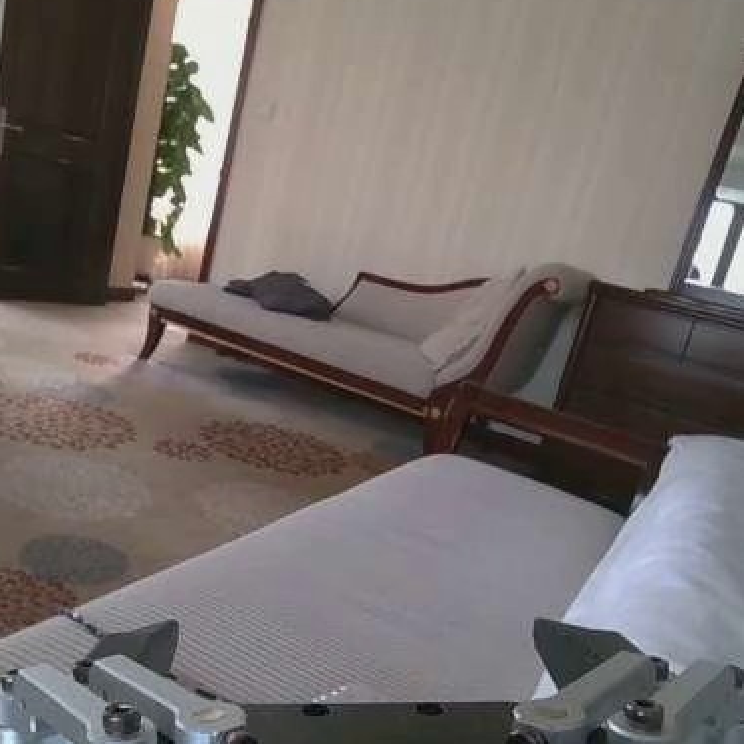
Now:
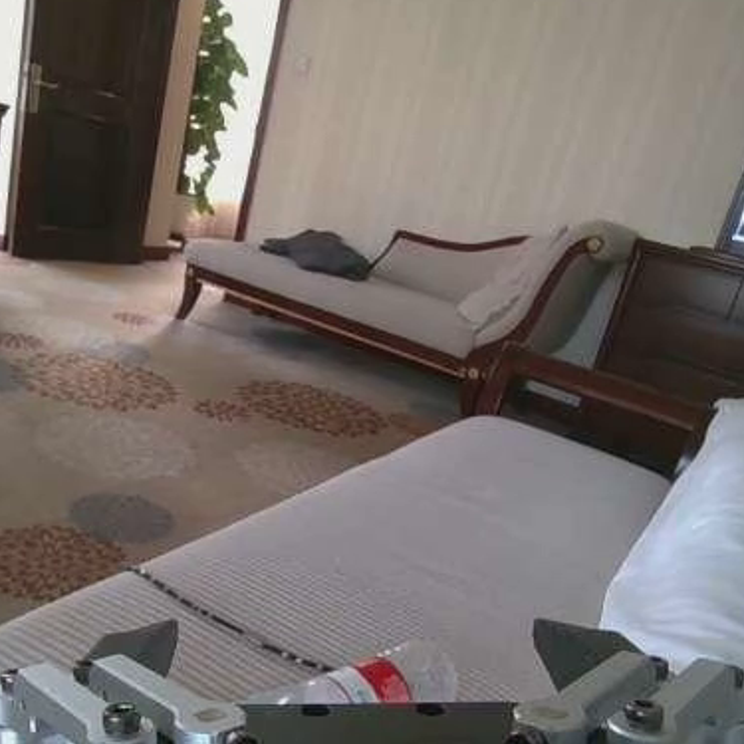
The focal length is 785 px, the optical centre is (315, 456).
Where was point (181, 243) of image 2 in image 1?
[146, 283]
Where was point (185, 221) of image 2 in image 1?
[151, 262]
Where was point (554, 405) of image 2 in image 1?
[516, 444]
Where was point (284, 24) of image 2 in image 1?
[248, 72]
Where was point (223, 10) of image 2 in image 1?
[189, 59]
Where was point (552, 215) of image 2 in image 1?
[510, 258]
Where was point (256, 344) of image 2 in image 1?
[219, 384]
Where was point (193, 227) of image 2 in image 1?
[159, 268]
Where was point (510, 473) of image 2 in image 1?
[465, 511]
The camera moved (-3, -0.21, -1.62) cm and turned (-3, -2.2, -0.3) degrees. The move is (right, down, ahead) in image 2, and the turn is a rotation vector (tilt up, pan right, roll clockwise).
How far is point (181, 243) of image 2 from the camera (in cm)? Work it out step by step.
Same point in image 1: (146, 283)
Lens distortion: small
Corrected for the turn = (146, 283) rotated by (3, 2.2, 0.3) degrees = (176, 240)
Parallax in x = 176 - 181 = -5 px, too small to triangulate
Estimated depth ≈ 559.1 cm
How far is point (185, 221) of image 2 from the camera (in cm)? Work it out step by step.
Same point in image 1: (151, 262)
Lens distortion: small
Corrected for the turn = (151, 262) rotated by (3, 2.2, 0.3) degrees = (181, 219)
Parallax in x = 181 - 185 = -4 px, too small to triangulate
Estimated depth ≈ 557.5 cm
